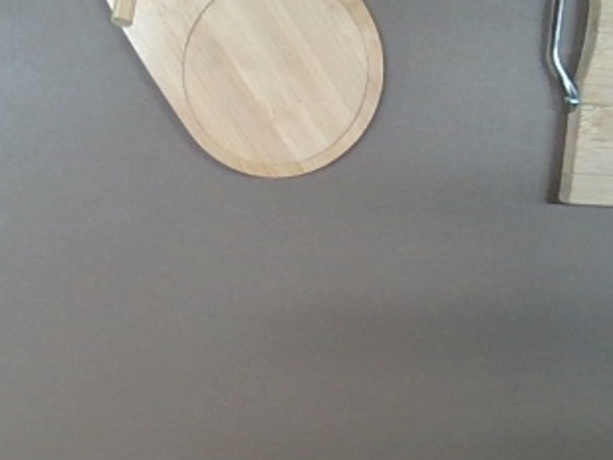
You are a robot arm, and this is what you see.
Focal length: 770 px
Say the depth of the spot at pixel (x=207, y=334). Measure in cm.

52.7 cm

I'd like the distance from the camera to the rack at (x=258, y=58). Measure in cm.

49.7 cm

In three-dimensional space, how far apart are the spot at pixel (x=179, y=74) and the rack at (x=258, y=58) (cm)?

5.2 cm

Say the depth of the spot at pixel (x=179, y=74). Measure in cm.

49.3 cm

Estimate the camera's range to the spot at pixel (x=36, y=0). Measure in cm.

48.3 cm

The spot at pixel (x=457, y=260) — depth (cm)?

54.0 cm

